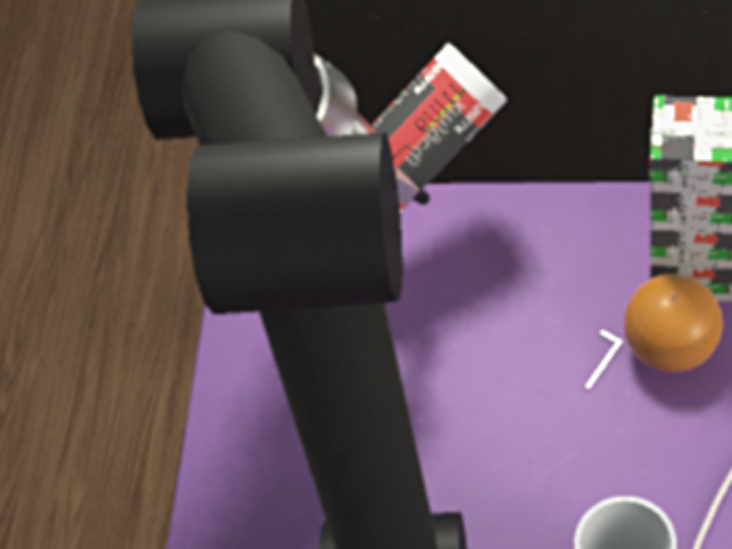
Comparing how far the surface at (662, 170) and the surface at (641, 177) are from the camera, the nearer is the surface at (662, 170).
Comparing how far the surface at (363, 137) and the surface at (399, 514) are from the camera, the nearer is the surface at (363, 137).
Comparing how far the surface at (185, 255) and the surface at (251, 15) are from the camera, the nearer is the surface at (251, 15).
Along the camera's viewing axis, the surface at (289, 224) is 788 millimetres out.
